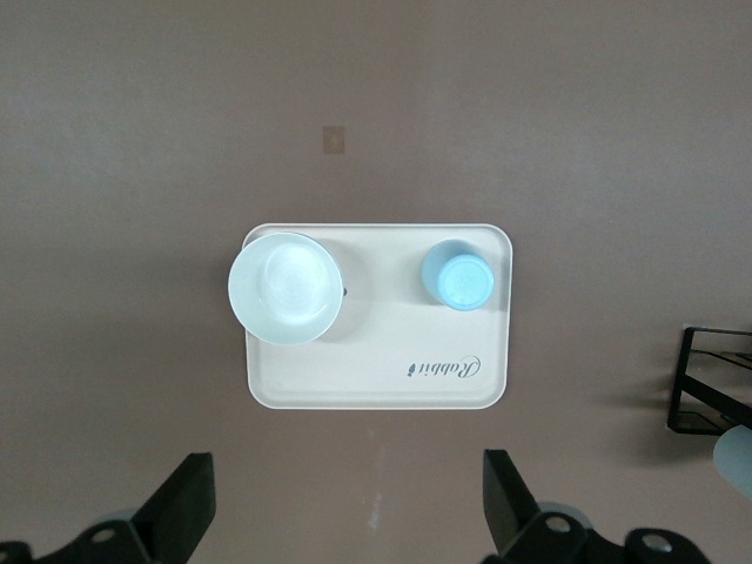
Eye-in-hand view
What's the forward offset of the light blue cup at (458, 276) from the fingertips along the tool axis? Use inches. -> ~11.0 in
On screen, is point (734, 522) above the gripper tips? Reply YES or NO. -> NO
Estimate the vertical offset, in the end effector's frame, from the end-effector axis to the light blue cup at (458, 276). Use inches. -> Up 1.9 in
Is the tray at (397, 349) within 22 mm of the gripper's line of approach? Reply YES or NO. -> NO
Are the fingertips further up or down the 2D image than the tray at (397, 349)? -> Down
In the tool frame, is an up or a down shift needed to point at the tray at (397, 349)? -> Down
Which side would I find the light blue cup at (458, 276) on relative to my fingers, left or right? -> Right
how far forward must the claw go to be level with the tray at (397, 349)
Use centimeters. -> ~37.7 cm
